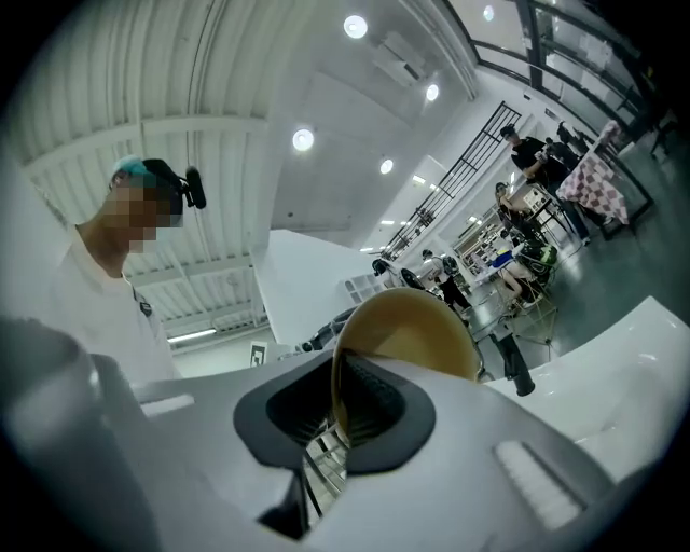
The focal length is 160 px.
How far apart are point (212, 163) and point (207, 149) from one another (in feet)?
0.51

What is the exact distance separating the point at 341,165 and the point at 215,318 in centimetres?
599.1

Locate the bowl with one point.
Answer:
[415,330]

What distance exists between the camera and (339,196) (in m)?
6.35

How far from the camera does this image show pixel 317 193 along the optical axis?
18.855 ft

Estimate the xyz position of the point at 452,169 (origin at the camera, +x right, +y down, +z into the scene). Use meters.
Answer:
(3.853, -3.539, 4.475)

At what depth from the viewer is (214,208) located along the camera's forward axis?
1556 millimetres

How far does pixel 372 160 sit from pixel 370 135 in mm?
997

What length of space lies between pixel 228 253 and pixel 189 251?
57.5 cm

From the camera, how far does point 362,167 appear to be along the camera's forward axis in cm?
557.9

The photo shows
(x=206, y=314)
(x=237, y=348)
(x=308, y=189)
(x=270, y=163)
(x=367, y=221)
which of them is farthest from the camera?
(x=367, y=221)

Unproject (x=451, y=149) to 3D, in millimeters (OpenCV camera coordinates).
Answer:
(4113, -4580, 4560)

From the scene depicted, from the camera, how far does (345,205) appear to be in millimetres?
6894

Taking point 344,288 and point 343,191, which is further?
point 343,191

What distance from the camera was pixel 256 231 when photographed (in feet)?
6.14

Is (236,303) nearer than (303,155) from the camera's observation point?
Yes

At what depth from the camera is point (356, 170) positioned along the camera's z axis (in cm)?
561.0

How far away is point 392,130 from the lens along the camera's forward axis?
15.248ft
